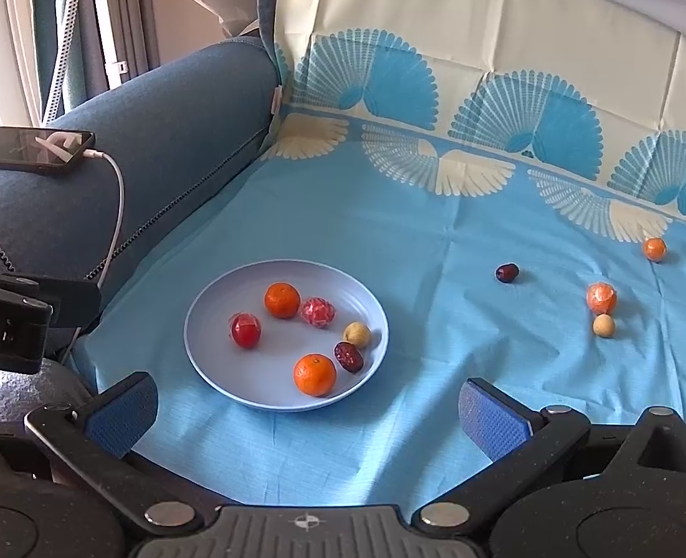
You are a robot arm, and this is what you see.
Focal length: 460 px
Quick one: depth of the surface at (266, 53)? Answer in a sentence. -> Relative to the camera, the surface at (266, 53) sits at a depth of 782 millimetres.
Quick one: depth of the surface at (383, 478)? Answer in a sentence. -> Relative to the camera, the surface at (383, 478) sits at a depth of 352 millimetres.
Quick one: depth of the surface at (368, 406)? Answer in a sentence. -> Relative to the camera, the surface at (368, 406) sits at a depth of 409 millimetres.
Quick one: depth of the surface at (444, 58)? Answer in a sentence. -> Relative to the camera, the surface at (444, 58) sits at a depth of 711 millimetres.
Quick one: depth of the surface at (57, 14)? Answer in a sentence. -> Relative to the camera, the surface at (57, 14) sits at a depth of 762 millimetres.
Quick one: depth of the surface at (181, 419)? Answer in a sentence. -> Relative to the camera, the surface at (181, 419) sits at a depth of 387 millimetres.
